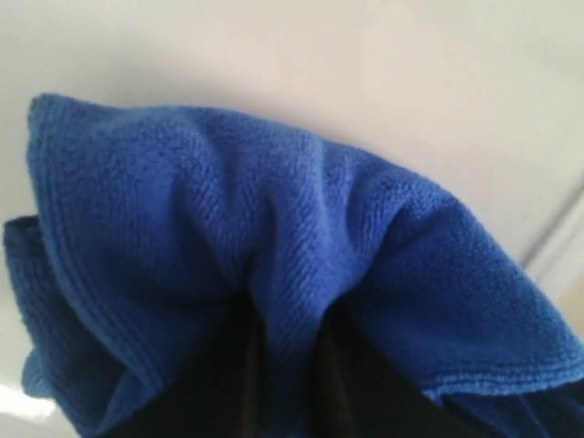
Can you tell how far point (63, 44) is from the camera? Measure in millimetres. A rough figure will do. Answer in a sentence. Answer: Point (63, 44) appears at a camera distance of 103 millimeters.
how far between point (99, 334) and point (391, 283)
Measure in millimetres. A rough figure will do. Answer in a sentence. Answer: The distance from point (99, 334) to point (391, 283) is 66 millimeters.
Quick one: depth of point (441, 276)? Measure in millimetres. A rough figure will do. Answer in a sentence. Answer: By my estimate, point (441, 276) is 107 millimeters from the camera.
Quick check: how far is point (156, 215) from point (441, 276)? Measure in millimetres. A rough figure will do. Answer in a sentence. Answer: Point (156, 215) and point (441, 276) sit about 67 millimeters from each other.
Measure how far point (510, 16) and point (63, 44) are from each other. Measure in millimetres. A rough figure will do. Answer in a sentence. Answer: Measured in 3D, the distance from point (510, 16) to point (63, 44) is 99 millimeters.
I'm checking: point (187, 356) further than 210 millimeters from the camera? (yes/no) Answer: No
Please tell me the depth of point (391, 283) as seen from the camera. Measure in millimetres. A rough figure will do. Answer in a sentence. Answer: Relative to the camera, point (391, 283) sits at a depth of 109 millimeters.
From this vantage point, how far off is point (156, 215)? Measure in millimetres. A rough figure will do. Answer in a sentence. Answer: Looking through the camera, point (156, 215) is about 95 millimeters away.
